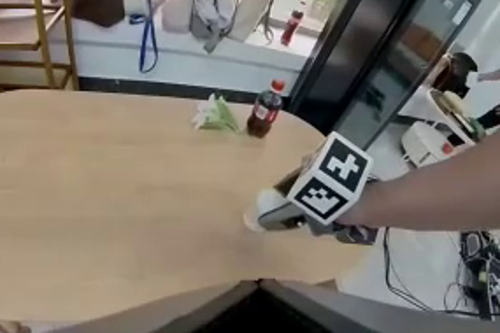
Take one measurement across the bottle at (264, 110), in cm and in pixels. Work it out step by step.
True size: about 15.3 cm
Edges: (252, 136), (280, 81)
Size in the image = sqrt((280 - 252)^2 + (136 - 81)^2) = 62 px
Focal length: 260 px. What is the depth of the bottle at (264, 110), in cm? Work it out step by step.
Depth = focal length * true size / size in the image = 260 * 15.3 / 62 = 64.2 cm
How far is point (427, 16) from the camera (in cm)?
83.4
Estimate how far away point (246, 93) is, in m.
1.43
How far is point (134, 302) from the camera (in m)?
0.34
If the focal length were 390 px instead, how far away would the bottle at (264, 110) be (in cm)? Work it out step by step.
Depth = focal length * true size / size in the image = 390 * 15.3 / 62 = 96.2 cm
